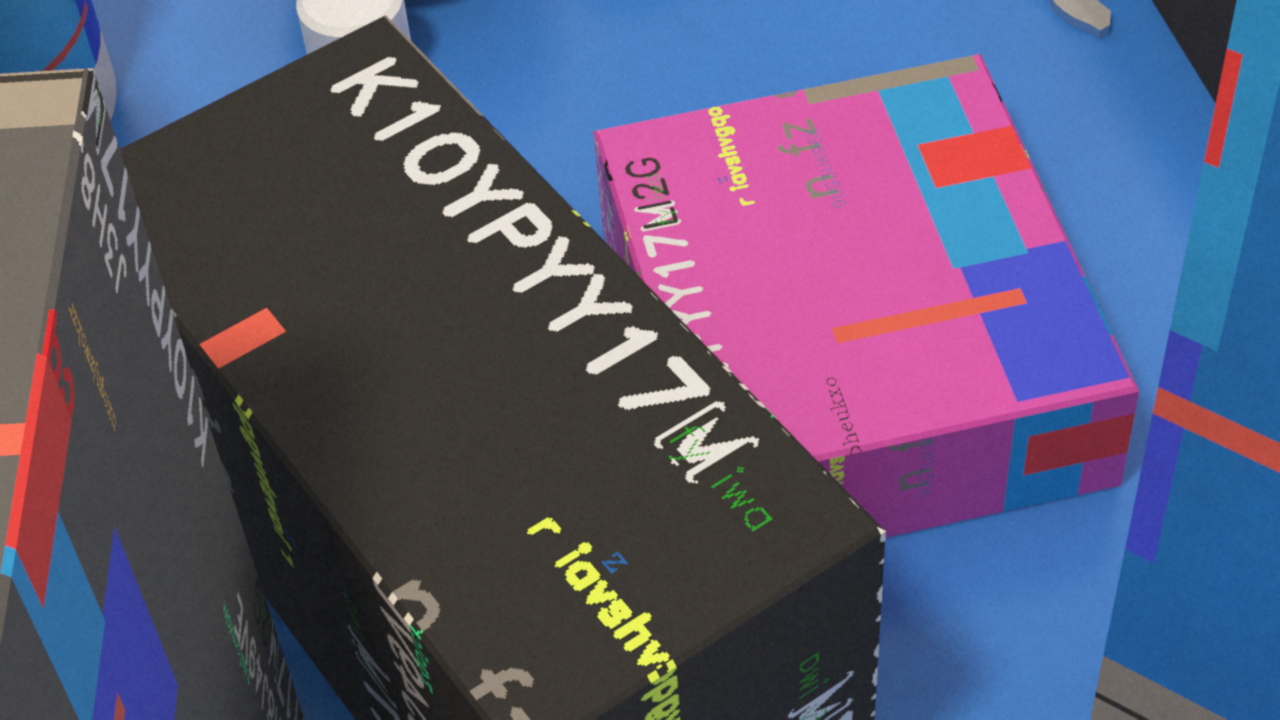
What's the distance from my viewpoint to the box located at (883, 287)?
[A] 408 mm
[B] 248 mm
[C] 672 mm
[D] 1105 mm
[A]
What's the distance from my viewpoint to pixel (369, 459)?
[A] 68 mm
[B] 330 mm
[C] 115 mm
[D] 195 mm
[B]
What's the distance from my viewpoint to pixel (1042, 192)?
[A] 721 mm
[B] 421 mm
[B]
What's the distance from my viewpoint to pixel (823, 116)?
[A] 435 mm
[B] 271 mm
[A]
What's the distance from my viewpoint to pixel (759, 552)?
[A] 317 mm
[B] 537 mm
[C] 909 mm
[A]
What's the distance from my viewpoint to pixel (275, 569)?
[A] 98 mm
[B] 384 mm
[C] 244 mm
[D] 155 mm
[B]
